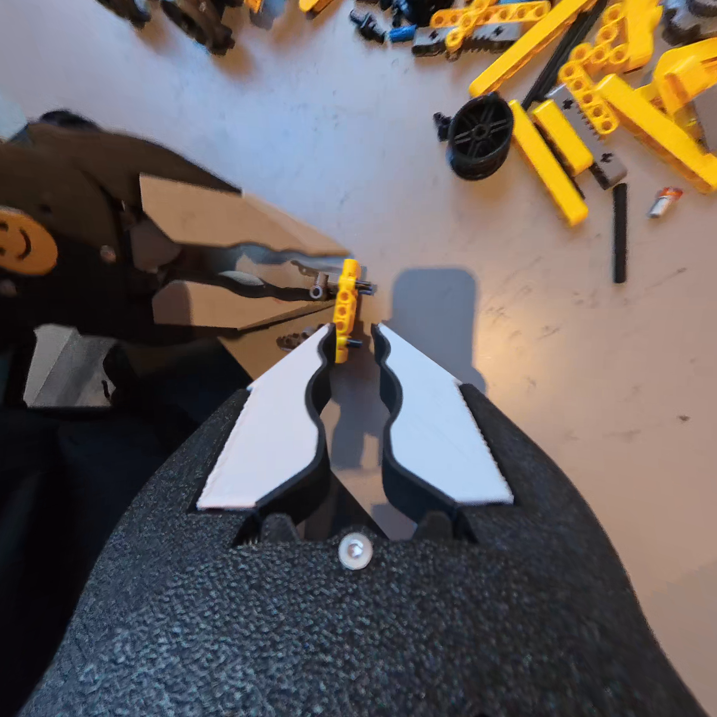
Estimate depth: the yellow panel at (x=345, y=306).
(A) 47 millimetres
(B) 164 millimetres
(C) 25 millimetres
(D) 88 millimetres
(B)
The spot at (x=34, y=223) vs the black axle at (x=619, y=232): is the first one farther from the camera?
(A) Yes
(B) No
(B)
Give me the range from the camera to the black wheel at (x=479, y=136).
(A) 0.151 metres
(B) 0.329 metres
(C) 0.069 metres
(A)
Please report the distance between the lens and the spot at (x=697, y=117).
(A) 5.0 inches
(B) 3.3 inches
(A)
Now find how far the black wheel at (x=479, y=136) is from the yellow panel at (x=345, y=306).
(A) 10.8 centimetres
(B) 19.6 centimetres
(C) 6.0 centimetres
(A)
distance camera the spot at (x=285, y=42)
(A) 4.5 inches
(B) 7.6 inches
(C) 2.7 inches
(B)
